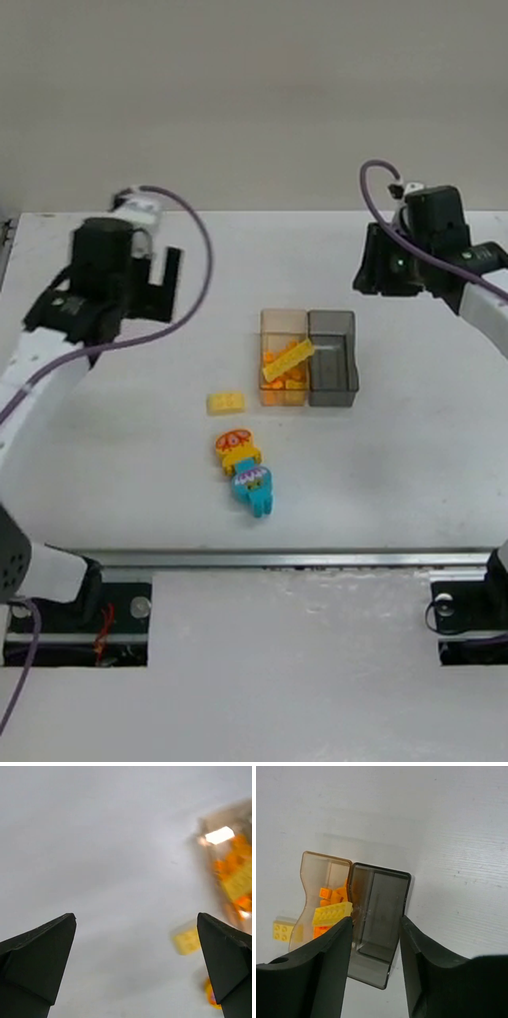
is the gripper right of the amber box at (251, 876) no
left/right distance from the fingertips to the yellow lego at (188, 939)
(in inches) To line the gripper up with the yellow lego at (188, 939), it needs to move 3.0 inches right.
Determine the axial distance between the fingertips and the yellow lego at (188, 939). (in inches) The forward offset of the yellow lego at (188, 939) from the gripper's fingertips along the gripper's axis is 2.5 inches.
